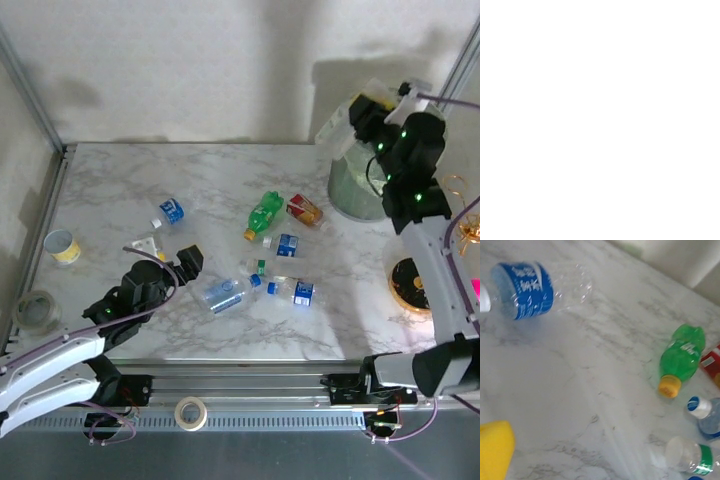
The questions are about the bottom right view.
distant one of the blue-labelled bottle seen at 522,283, the green bottle seen at 683,351 ... The green bottle
point 563,257 depth (from camera) ... 40.4 centimetres
distance from camera to point 544,379 ... 26.6 centimetres
point 614,246 compared to point 586,479, nearer ... Point 586,479
nearer item, point 689,370 vs point 609,413 ... Point 609,413
point 632,286 depth value ... 46.8 centimetres
